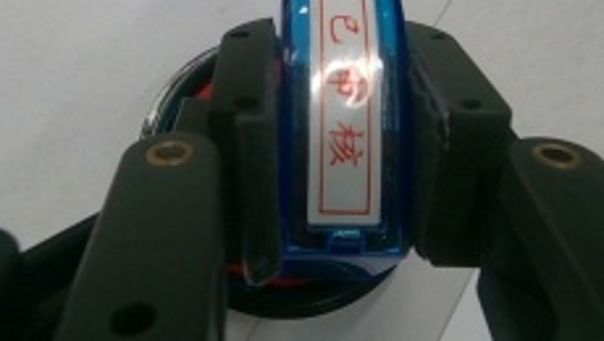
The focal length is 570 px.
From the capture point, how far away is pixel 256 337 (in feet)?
0.434

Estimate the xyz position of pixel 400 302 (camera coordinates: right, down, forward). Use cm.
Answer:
(2.4, 3.2, 14.1)

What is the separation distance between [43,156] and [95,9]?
4.1 cm

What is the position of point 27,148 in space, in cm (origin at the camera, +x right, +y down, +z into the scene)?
(-6.5, -0.5, 13.3)

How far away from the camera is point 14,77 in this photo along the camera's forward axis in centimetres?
13.7

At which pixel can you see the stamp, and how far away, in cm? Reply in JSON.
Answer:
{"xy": [345, 119], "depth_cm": 9.7}

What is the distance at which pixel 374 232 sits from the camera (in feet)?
0.325

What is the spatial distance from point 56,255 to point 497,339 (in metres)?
0.063

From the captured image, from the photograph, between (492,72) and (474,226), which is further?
(492,72)

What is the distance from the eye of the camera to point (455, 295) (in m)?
0.144

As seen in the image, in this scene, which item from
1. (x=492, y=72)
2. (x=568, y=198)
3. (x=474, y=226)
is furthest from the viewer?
(x=492, y=72)

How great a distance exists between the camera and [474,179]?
0.087m

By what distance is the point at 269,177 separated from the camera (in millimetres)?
88

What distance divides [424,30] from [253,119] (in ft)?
0.155

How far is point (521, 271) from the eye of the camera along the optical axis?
3.10 inches

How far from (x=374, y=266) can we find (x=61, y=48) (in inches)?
3.76

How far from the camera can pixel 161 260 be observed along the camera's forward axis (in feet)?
0.200

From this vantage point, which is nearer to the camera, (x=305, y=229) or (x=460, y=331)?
(x=305, y=229)
